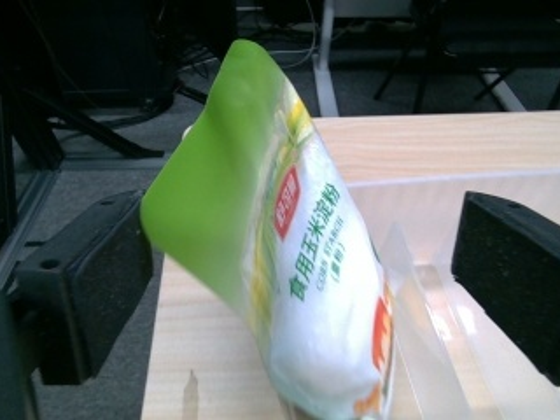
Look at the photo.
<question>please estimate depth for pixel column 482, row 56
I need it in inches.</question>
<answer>39.2 in</answer>
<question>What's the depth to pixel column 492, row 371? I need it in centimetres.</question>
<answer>25.9 cm</answer>
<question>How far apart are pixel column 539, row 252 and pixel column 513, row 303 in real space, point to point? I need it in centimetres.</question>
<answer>1.4 cm</answer>
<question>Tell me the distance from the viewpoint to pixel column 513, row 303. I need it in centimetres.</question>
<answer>8.2 cm</answer>
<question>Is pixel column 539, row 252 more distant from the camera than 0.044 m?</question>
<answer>yes</answer>
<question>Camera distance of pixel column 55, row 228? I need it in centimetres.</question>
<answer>112.7 cm</answer>
